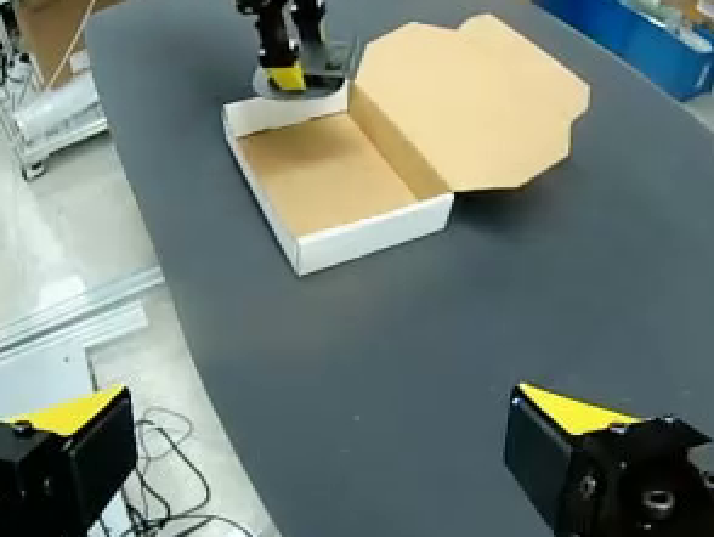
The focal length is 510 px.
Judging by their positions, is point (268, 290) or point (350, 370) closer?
point (350, 370)

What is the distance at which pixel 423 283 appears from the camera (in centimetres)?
41.0

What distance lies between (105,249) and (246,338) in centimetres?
117.9

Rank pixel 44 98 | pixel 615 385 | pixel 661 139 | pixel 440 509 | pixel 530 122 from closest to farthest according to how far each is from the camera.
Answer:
1. pixel 440 509
2. pixel 615 385
3. pixel 530 122
4. pixel 661 139
5. pixel 44 98

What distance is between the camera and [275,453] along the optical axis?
1.054 feet

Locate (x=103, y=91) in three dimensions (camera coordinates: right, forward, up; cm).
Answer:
(-32.6, 57.2, 22.4)

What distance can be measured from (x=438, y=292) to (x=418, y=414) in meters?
0.104

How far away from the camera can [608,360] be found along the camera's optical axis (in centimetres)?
36.8

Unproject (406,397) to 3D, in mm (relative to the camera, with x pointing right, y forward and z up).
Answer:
(35, 350, -90)

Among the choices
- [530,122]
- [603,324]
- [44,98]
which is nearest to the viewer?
[603,324]

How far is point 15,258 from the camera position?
1317mm

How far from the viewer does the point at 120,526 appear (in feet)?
2.783

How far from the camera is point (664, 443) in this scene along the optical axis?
7.4 cm

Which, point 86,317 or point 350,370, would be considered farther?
point 86,317

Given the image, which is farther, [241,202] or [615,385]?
[241,202]

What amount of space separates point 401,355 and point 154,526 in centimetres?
83.9

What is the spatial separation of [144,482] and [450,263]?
0.885 m

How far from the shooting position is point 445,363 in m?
0.367

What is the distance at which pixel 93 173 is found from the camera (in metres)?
1.547

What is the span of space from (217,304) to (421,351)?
160 mm

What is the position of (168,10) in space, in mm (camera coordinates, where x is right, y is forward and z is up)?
(-307, 723, 419)

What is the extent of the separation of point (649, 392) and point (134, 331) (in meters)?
1.141

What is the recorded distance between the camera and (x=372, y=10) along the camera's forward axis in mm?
721
